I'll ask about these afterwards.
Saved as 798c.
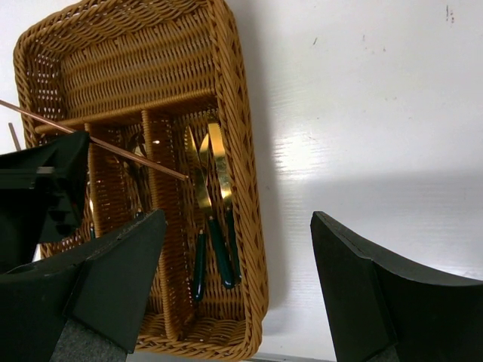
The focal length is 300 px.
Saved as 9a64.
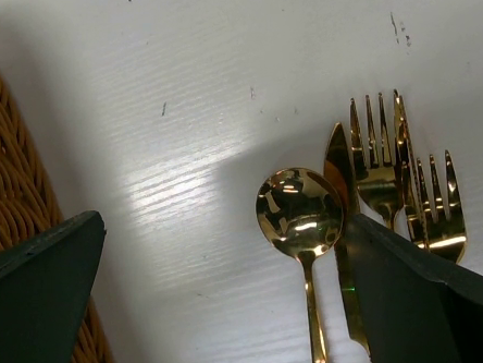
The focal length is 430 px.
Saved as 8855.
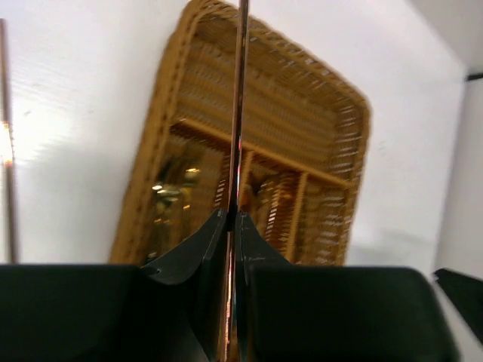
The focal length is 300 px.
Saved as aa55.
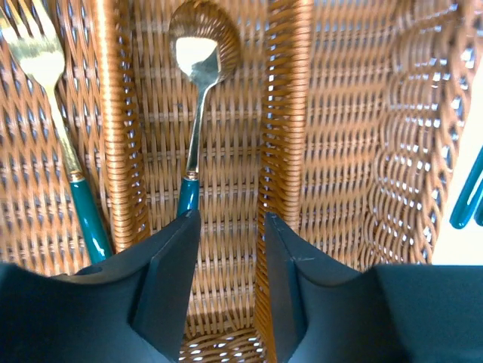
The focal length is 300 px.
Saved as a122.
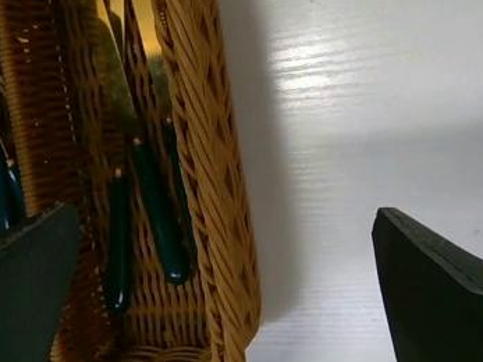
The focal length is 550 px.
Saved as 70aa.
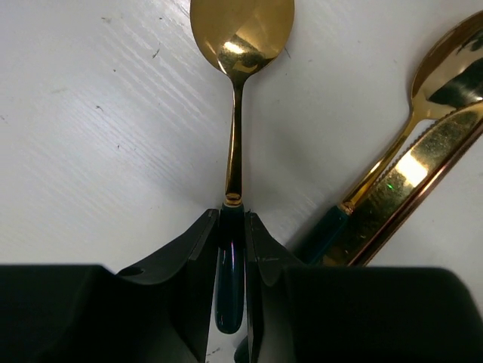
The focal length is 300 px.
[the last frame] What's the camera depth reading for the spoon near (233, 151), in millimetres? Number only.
137
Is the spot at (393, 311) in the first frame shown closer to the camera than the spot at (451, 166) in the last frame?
yes
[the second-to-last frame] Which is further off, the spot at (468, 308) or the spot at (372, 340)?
spot at (372, 340)
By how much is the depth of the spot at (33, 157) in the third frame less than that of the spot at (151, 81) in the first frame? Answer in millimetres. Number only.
109
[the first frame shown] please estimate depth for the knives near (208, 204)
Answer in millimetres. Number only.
342
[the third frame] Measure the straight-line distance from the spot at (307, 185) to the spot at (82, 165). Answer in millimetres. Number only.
288
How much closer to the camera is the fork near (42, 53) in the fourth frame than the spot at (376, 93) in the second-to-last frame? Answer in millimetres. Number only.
120
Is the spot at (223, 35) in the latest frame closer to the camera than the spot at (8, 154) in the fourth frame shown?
yes
